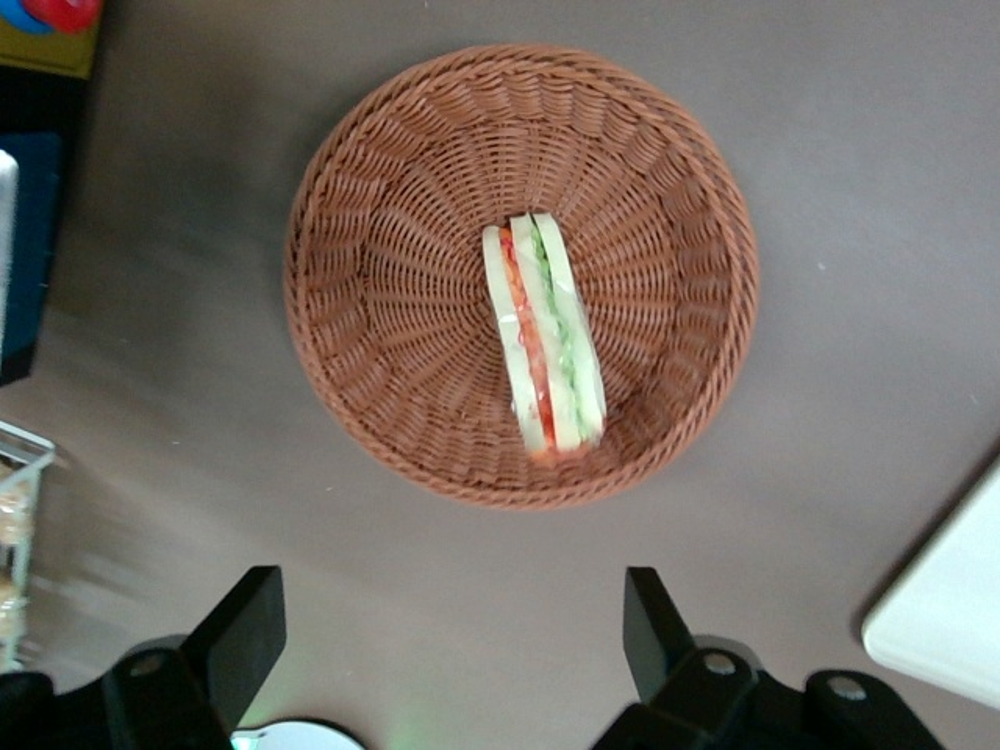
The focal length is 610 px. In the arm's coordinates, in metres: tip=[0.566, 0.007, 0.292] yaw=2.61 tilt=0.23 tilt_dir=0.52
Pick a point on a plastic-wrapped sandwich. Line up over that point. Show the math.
Plastic-wrapped sandwich: at (553, 371)
Going straight down, the gripper lands at: (520, 353)
Offset right in the image ≈ 0.020 m
Offset up in the image ≈ -0.008 m
Image right, in the arm's axes = (cos(yaw), sin(yaw)) = (cos(2.61), sin(2.61)) = (-0.862, 0.507)
Image up, in the arm's axes = (-sin(yaw), cos(yaw)) = (-0.507, -0.862)
Move = offset right × image right + offset up × image up = 0.020 × (-0.862, 0.507) + (-0.008) × (-0.507, -0.862) = (-0.013, 0.017) m
Target = tip + move = (0.566, 0.007) + (-0.013, 0.017) = (0.553, 0.024) m
Distance to move = √((-0.013)² + 0.017²) = 0.021 m
Already lined up (within 0.02 m)? 0.021 ≥ 0.02, so no
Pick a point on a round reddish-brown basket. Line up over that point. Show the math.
Round reddish-brown basket: at (480, 136)
Going straight down, the gripper lands at: (520, 353)
Offset right in the image ≈ -0.032 m
Offset up in the image ≈ 0.115 m
Image right, in the arm's axes = (cos(yaw), sin(yaw)) = (cos(2.61), sin(2.61)) = (-0.862, 0.507)
Image up, in the arm's axes = (-sin(yaw), cos(yaw)) = (-0.507, -0.862)
Move = offset right × image right + offset up × image up = -0.032 × (-0.862, 0.507) + 0.115 × (-0.507, -0.862) = (-0.031, -0.115) m
Target = tip + move = (0.566, 0.007) + (-0.031, -0.115) = (0.535, -0.108) m
Distance to move = √((-0.031)² + (-0.115)²) = 0.119 m
Already lined up (within 0.02 m)? 0.119 ≥ 0.02, so no
